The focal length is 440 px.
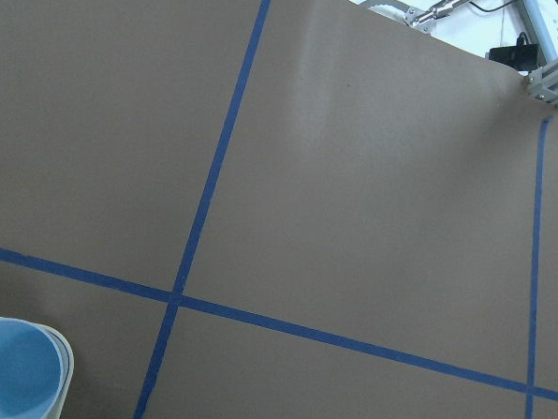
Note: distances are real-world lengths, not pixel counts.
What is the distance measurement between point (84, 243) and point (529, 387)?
491mm

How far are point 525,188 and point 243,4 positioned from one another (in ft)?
1.349

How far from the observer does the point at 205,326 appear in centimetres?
40.4

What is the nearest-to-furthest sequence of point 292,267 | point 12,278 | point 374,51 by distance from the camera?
point 12,278
point 292,267
point 374,51

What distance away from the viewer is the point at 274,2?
50.8 cm

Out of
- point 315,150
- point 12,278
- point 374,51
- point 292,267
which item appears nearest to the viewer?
point 12,278

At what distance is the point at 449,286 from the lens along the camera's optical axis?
48.2cm

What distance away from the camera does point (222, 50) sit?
1.560 ft

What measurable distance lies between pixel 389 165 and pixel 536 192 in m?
0.210

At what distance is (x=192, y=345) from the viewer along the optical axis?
1.303 feet

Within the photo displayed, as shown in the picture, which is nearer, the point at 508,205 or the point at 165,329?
the point at 165,329

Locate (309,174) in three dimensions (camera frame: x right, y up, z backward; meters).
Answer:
(0.033, 0.037, -0.468)

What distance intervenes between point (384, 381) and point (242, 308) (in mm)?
162

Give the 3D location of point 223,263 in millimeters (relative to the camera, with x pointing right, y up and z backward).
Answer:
(-54, -53, -422)

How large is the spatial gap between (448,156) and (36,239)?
44.9 cm

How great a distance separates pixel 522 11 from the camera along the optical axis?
0.750 m

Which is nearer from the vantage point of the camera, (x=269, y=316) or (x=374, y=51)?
(x=269, y=316)

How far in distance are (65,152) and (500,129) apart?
508mm

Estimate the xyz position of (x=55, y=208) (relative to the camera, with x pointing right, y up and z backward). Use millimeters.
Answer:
(-200, 1, -394)

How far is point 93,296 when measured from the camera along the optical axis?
0.385 m

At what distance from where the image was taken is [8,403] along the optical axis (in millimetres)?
342

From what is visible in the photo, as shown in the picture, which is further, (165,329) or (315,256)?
(315,256)

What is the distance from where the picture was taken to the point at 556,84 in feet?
1.808
